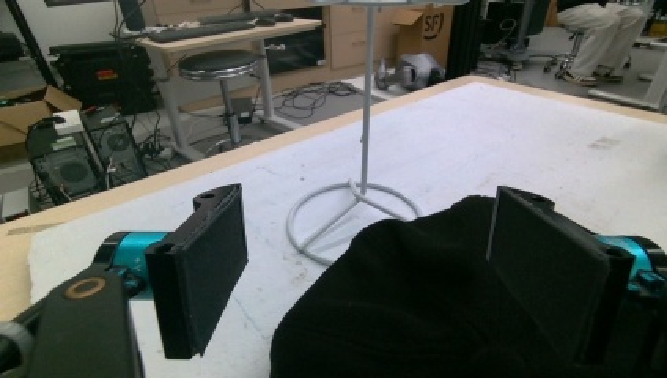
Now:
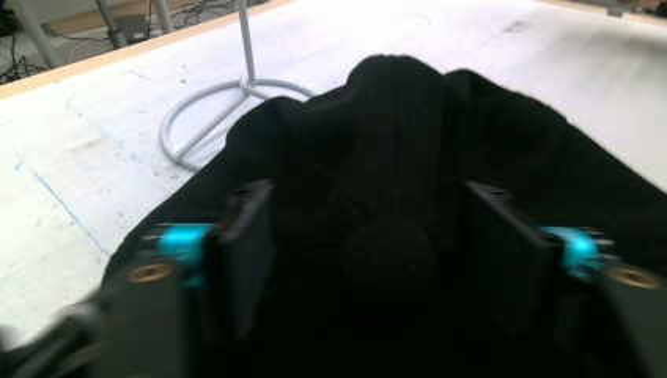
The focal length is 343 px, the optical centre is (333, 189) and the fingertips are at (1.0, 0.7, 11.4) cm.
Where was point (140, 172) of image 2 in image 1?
[273, 255]
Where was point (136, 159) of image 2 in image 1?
[269, 244]
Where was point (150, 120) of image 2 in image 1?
[278, 211]
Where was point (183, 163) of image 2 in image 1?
[305, 252]
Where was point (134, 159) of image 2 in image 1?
[267, 244]
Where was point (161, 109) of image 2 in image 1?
[286, 202]
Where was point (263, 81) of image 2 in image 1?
[368, 184]
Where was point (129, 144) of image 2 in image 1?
[264, 230]
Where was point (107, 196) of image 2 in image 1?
[250, 273]
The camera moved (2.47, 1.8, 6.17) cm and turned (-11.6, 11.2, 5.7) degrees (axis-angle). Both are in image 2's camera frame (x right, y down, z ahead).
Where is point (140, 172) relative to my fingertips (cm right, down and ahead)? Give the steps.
Match in image 1: (273, 255)
Lens distortion: small
With the camera's turn undone = (273, 255) rotated by (11.6, -11.2, -5.7) degrees = (206, 195)
Parallax in x = 206 - 140 = 66 px
Pixels from centre = 206 - 333 = -127 px
Depth = (focal length * move right - pixels from centre * move ahead) / parallax = (343 * 2.47 - (-127) * 6.17) / 66 = (847.21 - (-783.59)) / 66 = 1630.8 / 66 = 24.7 cm
Right of the camera = (x - centre x) * depth / focal length = (140 - 333) * 24.7 / 343 = -13.9 cm
Down from the camera = (y - centre y) * depth / focal length = (172 - 189) * 24.7 / 343 = -1.2 cm
From the fingertips = (right, down, depth) - fingertips = (-13.9, -1.2, 24.7) - (1.0, 0.7, 11.4) = (-14.9, -1.9, 13.3) cm
Between the fingers? no
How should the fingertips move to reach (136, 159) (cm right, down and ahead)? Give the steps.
Match in image 1: (269, 244)
Lens distortion: small
With the camera's turn undone = (269, 244) rotated by (11.6, -11.2, -5.7) degrees = (200, 185)
Parallax in x = 200 - 136 = 64 px
Pixels from centre = 200 - 333 = -133 px
Depth = (focal length * move right - pixels from centre * move ahead) / parallax = (343 * 2.47 - (-133) * 6.17) / 64 = (847.21 - (-820.61)) / 64 = 1667.82 / 64 = 26.1 cm
Right of the camera ~ -15.2 cm
Down from the camera ~ -2.3 cm
From the fingertips = (right, down, depth) - fingertips = (-15.2, -2.3, 26.1) - (1.0, 0.7, 11.4) = (-16.2, -3.0, 14.7) cm
Between the fingers? no
